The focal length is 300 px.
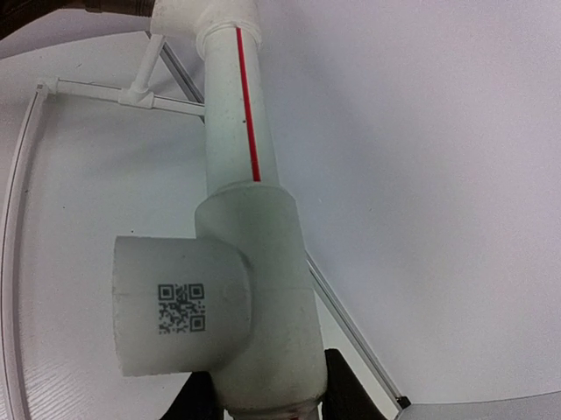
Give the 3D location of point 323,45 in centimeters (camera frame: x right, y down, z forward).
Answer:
(7.8, -25.8, 42.1)

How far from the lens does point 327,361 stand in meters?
0.08

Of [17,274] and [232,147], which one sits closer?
[232,147]

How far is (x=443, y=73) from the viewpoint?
32.3 cm

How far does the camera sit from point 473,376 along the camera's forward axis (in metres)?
0.44

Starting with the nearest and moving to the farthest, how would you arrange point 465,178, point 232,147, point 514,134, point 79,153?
point 232,147 < point 514,134 < point 465,178 < point 79,153

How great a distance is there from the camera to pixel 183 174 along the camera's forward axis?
20.69 inches

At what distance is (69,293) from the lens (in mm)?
345

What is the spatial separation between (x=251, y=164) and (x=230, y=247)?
0.091 ft

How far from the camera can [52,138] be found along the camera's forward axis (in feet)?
1.34

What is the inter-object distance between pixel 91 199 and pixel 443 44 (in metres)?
0.55

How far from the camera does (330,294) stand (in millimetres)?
598

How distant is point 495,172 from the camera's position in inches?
12.72

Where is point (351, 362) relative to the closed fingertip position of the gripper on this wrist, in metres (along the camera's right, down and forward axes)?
(0.152, 0.254, 0.448)

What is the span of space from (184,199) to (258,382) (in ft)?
1.55

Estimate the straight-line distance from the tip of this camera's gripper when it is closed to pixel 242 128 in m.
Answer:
0.08

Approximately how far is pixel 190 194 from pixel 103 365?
31.5 cm

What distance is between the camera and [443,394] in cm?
50.2

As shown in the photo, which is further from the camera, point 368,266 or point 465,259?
point 368,266

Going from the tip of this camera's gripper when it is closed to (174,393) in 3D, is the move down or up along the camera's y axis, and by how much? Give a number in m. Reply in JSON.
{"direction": "down", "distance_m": 0.211}

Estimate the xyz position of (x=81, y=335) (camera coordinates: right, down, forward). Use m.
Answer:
(-0.263, 0.171, 0.331)

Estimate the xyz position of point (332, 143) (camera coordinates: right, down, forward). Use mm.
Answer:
(97, -112, 486)

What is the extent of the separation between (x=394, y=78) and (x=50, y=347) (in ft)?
1.97

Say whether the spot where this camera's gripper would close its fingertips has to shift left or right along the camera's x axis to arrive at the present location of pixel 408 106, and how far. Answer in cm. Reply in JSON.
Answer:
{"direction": "right", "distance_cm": 18.4}

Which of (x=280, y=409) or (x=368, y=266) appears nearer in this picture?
(x=280, y=409)

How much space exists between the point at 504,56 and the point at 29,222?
68.0 centimetres

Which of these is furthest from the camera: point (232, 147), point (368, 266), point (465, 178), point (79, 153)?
point (368, 266)
